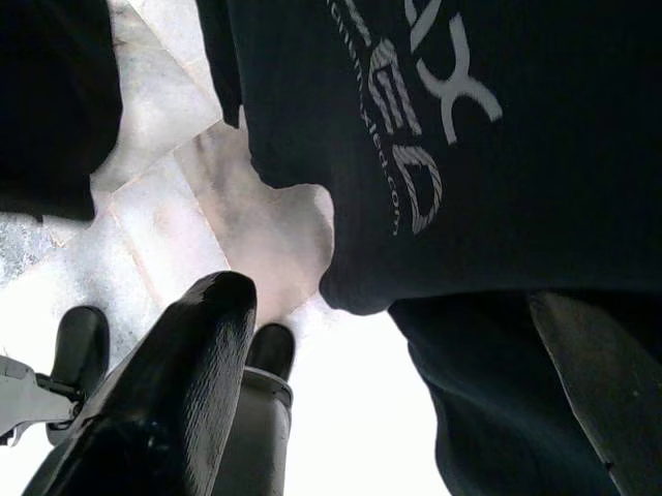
The image puts the point at (114, 250) at a depth of 61.3 cm.
The distance of the point at (140, 353) from the point at (71, 233) is about 64.8 cm.
distance from the point at (643, 363) to the point at (177, 195) is roughly 63.3 cm
